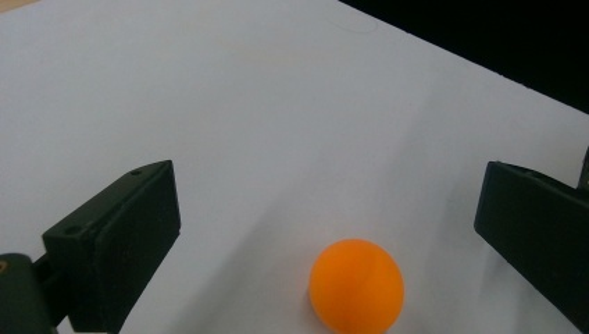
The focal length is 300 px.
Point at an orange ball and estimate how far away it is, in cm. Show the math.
Location: (356, 280)
Opposite edges: (309, 286), (403, 286)
Size in pixels = 403 - 309 = 94 px
Real size ~ 3.8 cm
Distance = focal length * real size / size in pixels = 300 * 3.8 / 94 = 12.1 cm
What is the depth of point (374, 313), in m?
0.113
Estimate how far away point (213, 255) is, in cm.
14.7
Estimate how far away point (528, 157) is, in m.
0.227
